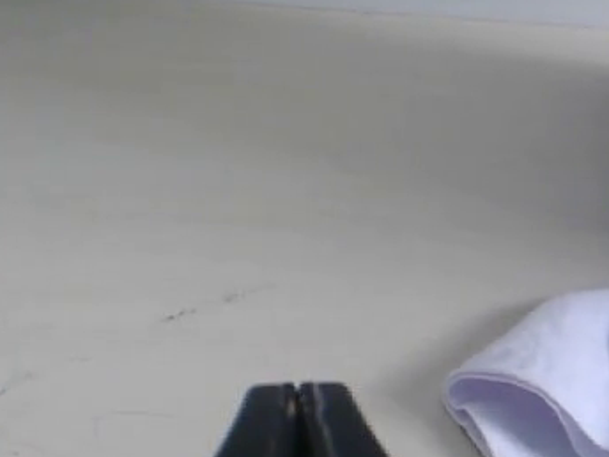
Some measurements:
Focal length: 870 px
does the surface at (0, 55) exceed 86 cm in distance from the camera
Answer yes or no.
no
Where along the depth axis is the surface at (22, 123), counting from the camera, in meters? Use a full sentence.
Looking through the camera, the surface at (22, 123) is about 0.479 m away.
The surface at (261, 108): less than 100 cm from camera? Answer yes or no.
yes
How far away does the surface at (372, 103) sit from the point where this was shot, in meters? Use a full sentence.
From the viewpoint of this photo, the surface at (372, 103) is 0.542 m away.
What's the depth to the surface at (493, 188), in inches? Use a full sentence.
The depth of the surface at (493, 188) is 18.7 in.
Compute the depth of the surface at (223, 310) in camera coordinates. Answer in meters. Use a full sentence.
The camera sees the surface at (223, 310) at a depth of 0.372 m.
